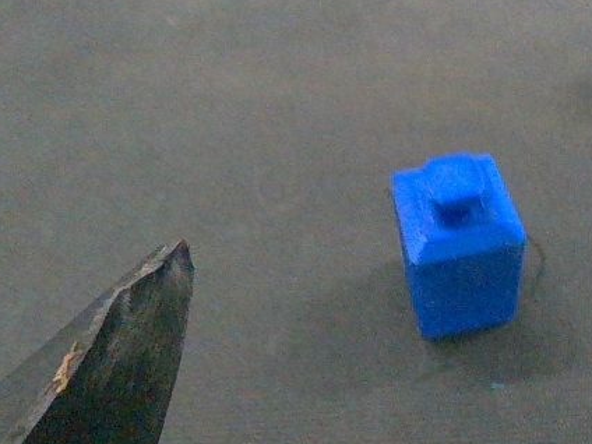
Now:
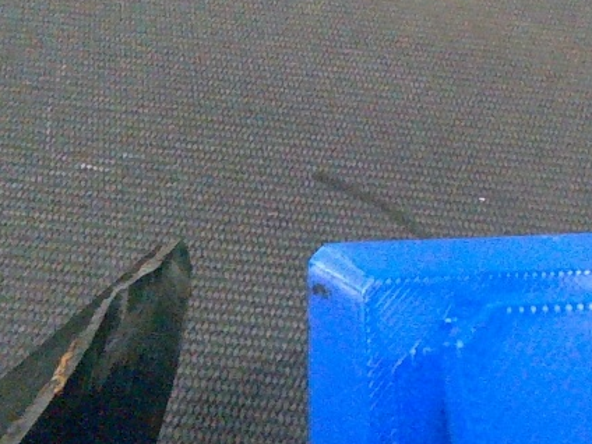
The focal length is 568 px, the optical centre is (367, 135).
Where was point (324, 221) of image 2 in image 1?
hidden
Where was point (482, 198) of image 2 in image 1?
hidden
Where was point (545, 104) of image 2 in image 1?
[488, 138]
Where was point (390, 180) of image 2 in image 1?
hidden
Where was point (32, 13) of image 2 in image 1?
[239, 147]
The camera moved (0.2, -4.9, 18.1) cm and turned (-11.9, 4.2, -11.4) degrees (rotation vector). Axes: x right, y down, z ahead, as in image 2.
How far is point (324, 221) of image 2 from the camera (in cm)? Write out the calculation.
Same point in image 1: hidden, so can't triangulate
Estimated depth ≈ 14.5 cm
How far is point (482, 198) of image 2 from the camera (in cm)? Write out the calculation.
Same point in image 1: hidden, so can't triangulate
Estimated depth ≈ 15.0 cm
